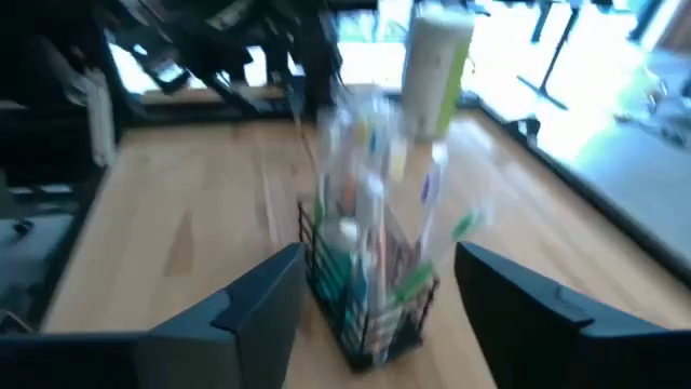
Tell me whether the station @ (367, 282) is above or below the gripper axis in the wrist view, and how far. -> 10.4 cm down
How far is the station @ (367, 282) in front of your fingers, counting only the gripper's forward direction? -> approx. 13.5 cm
